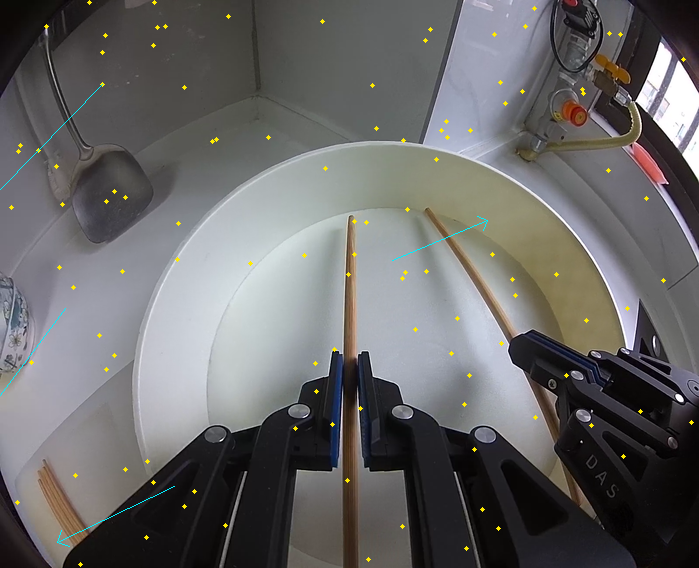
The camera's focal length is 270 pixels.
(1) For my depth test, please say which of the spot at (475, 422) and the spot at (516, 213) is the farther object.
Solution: My answer is the spot at (516, 213).
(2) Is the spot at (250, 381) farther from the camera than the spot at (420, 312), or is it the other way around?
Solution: It would be the spot at (420, 312).
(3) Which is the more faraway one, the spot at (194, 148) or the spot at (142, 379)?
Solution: The spot at (194, 148), it's more distant.
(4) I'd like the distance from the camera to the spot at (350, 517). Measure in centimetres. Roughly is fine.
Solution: The spot at (350, 517) sits about 8 centimetres away.
